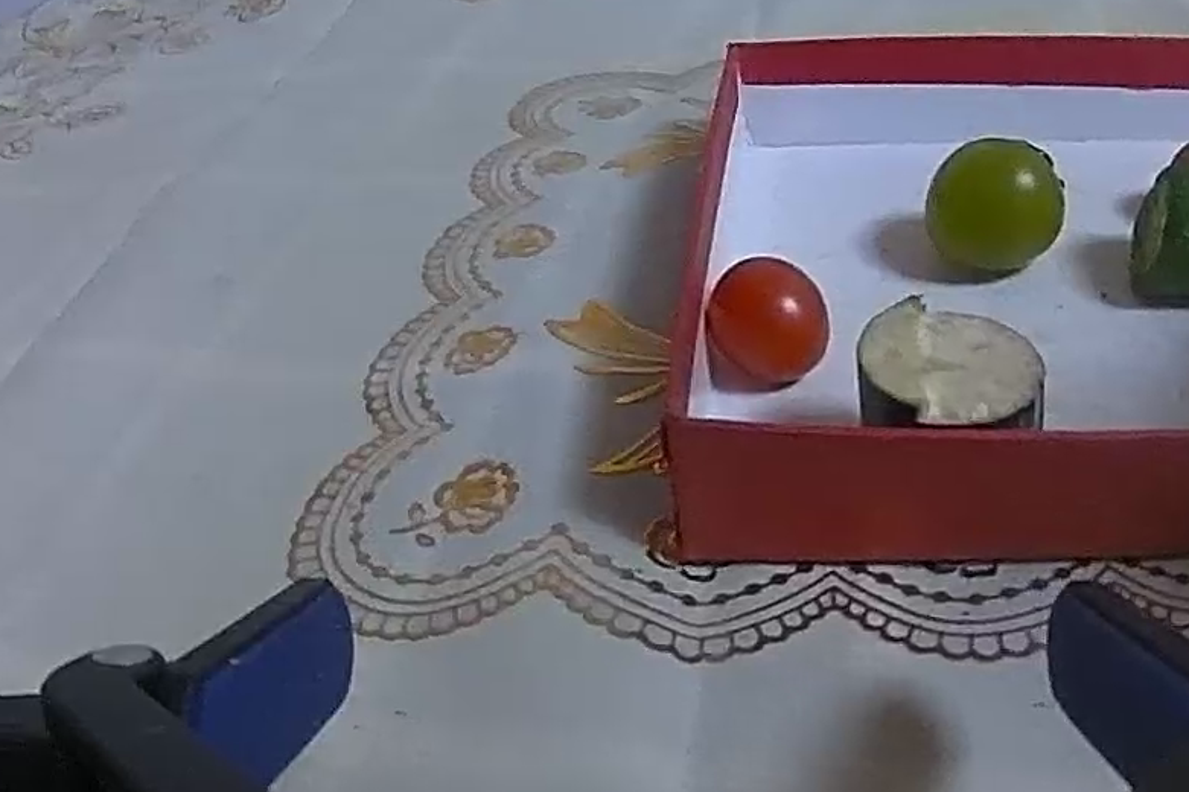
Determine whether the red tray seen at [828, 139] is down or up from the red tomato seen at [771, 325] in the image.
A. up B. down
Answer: A. up
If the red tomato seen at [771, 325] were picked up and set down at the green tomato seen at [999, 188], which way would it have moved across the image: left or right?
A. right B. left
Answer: A. right
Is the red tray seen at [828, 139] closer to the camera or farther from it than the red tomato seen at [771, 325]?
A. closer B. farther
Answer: B. farther
